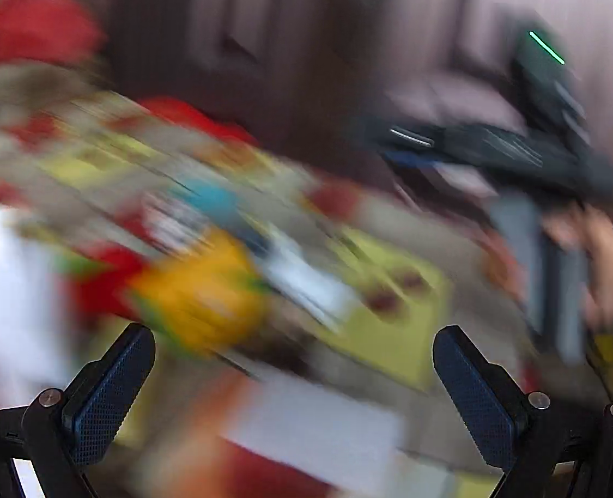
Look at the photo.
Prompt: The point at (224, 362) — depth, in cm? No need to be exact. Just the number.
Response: 21

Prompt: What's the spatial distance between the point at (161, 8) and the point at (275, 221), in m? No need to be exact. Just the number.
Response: 0.78

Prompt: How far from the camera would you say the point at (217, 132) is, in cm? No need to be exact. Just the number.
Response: 79

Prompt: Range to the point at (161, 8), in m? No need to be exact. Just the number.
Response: 0.68

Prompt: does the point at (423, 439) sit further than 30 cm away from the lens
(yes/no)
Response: No

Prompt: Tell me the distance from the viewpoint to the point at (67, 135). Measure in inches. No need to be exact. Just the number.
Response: 17

